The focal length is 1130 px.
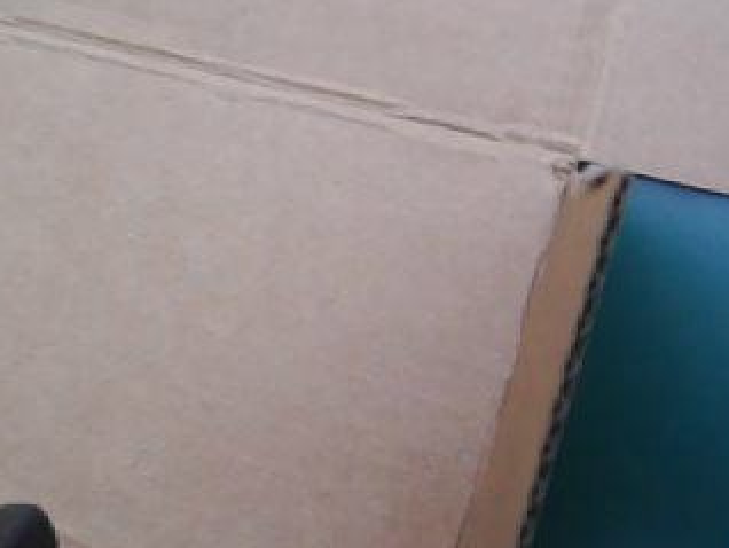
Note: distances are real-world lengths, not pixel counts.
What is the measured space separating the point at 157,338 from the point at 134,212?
26 millimetres

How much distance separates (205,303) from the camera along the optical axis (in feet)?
0.721

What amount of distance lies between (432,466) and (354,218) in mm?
48

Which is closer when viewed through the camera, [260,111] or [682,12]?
[682,12]

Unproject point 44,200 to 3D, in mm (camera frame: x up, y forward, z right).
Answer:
(15, 233, -65)

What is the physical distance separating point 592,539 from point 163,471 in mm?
83

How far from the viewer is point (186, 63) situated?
224 millimetres

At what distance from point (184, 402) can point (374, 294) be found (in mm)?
44

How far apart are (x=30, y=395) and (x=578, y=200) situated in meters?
0.120

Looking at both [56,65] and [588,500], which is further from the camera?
[56,65]

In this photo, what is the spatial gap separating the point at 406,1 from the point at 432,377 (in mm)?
69

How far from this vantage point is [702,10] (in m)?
0.191

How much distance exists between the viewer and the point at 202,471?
218 millimetres

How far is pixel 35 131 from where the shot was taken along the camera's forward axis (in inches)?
9.26

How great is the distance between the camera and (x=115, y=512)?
0.224 metres

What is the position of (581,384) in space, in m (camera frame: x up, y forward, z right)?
(-0.019, 0.194, 0.037)

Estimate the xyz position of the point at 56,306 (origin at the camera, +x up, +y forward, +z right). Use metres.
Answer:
(-0.007, 0.231, -0.062)

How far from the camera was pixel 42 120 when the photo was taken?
0.771 feet

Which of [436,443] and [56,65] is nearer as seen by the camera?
[436,443]

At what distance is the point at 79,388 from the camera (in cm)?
22.8

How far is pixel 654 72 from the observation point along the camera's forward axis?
19.3 centimetres
